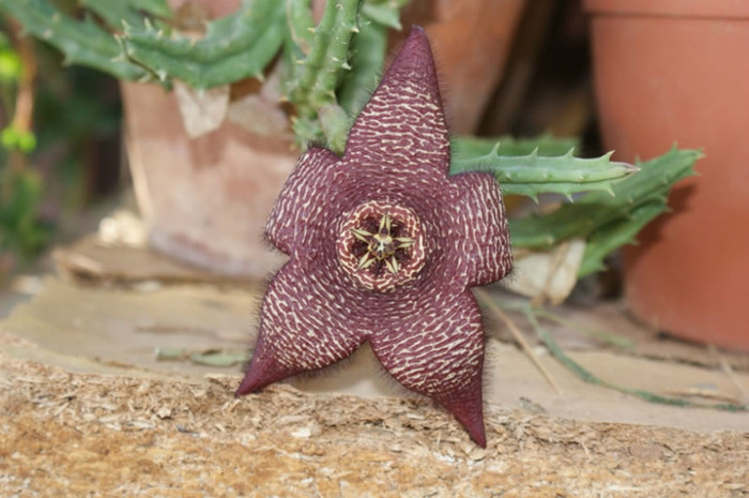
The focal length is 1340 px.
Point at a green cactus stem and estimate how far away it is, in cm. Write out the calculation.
Location: (608, 207)
Opposite edges: (514, 245), (700, 155)
Apparent span = √((700 - 514)² + (245 - 155)²) = 207 px
Physical span ≈ 4.8 cm
Depth = focal length · physical span / apparent span = 1340 · 4.8 / 207 = 31.1 cm
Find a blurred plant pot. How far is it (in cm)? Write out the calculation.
Location: (203, 184)
Opposite edges: (122, 86), (272, 268)
Apparent span = √((272 - 122)² + (268 - 86)²) = 236 px
Physical span ≈ 6.7 cm
Depth = focal length · physical span / apparent span = 1340 · 6.7 / 236 = 38.0 cm
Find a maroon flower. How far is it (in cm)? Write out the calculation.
Location: (387, 250)
Opposite edges: (378, 359), (416, 28)
Apparent span = √((416 - 378)² + (359 - 28)²) = 333 px
Physical span ≈ 6.6 cm
Depth = focal length · physical span / apparent span = 1340 · 6.6 / 333 = 26.6 cm
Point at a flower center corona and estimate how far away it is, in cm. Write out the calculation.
Location: (381, 245)
Opposite edges: (370, 201), (393, 289)
Apparent span = √((393 - 370)² + (289 - 201)²) = 91 px
Physical span ≈ 1.8 cm
Depth = focal length · physical span / apparent span = 1340 · 1.8 / 91 = 26.5 cm
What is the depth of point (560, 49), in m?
0.479
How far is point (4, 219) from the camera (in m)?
0.453
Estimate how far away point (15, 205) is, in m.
0.456
